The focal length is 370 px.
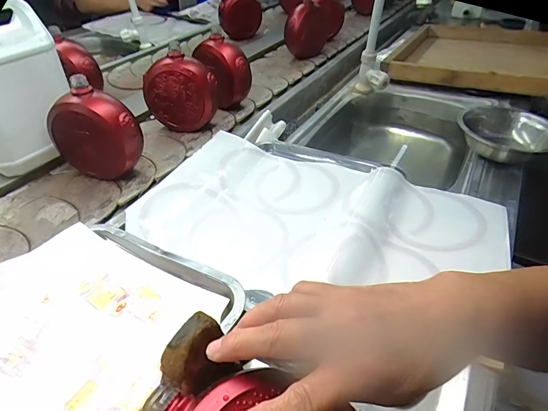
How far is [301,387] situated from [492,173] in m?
0.547

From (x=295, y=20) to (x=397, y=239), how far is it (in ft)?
2.646

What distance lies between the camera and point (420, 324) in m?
0.214

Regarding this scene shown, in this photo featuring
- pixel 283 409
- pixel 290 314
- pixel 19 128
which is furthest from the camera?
pixel 19 128

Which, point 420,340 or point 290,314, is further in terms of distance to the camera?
point 290,314

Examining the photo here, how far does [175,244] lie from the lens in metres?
0.506

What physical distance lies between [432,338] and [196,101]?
60.2 centimetres

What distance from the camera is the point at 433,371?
202 millimetres

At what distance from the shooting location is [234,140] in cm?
68.4

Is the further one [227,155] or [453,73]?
[453,73]

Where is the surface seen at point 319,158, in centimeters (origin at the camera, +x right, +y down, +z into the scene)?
(8.0, -8.4, 64.6)

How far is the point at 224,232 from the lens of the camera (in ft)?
1.786

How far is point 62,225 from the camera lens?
53.1 cm

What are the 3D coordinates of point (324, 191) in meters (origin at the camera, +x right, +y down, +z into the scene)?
(0.079, -0.022, 0.574)

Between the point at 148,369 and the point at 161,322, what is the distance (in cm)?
4.8

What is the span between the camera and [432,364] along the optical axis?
203 millimetres

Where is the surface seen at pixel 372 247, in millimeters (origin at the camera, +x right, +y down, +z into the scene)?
(129, 55, 480)

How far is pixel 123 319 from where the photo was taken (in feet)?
1.184

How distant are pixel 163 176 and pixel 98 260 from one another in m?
0.215

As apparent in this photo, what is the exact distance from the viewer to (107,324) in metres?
0.359

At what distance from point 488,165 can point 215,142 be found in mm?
479

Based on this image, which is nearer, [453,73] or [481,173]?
[481,173]

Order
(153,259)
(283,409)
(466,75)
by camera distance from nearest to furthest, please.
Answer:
(283,409)
(153,259)
(466,75)
